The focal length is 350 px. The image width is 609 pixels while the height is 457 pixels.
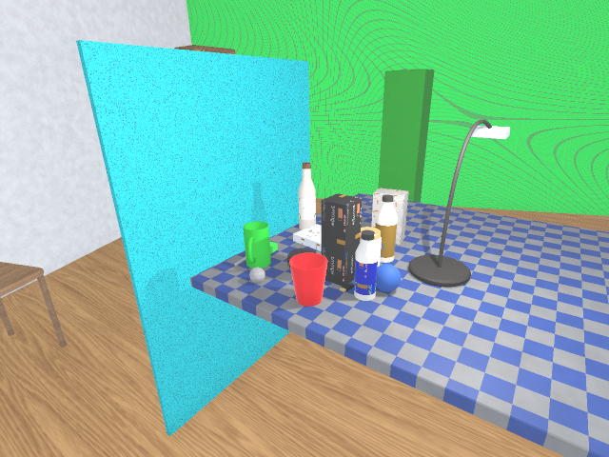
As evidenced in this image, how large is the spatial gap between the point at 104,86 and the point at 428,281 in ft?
3.236

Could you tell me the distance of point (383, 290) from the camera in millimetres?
821

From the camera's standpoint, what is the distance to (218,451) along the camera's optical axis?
130.4 cm

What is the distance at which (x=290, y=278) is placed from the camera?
0.909 meters

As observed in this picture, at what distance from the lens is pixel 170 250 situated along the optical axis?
1.200 metres

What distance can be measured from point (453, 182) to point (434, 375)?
463 millimetres

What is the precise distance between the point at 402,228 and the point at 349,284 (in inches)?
12.60

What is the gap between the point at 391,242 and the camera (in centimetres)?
96.1

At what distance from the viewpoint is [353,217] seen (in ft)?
2.699

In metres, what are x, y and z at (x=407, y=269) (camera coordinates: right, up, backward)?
(0.279, -0.112, -0.939)

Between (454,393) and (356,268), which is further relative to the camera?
(356,268)

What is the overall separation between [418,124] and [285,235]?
1.197 meters

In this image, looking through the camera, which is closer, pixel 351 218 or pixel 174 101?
pixel 351 218

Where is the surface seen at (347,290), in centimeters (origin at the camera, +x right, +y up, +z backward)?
(10.5, -15.1, -84.3)

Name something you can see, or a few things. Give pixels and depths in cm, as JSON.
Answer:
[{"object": "box", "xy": [341, 236], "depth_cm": 82.0}, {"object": "mug", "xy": [257, 244], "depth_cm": 93.7}, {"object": "bottle", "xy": [306, 199], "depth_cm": 117.7}, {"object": "cup", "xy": [308, 279], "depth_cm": 75.2}]

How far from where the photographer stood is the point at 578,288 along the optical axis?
83.4 cm

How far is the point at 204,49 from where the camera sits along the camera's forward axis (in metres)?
1.845

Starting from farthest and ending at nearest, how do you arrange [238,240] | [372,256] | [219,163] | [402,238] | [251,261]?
[238,240]
[219,163]
[402,238]
[251,261]
[372,256]
